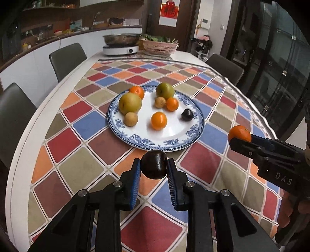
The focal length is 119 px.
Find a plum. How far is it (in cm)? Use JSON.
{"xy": [154, 165], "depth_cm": 10.8}
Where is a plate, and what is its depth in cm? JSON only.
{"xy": [194, 134], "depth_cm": 22.6}
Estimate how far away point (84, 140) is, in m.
0.20
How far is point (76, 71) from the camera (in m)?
0.43
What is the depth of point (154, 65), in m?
0.51
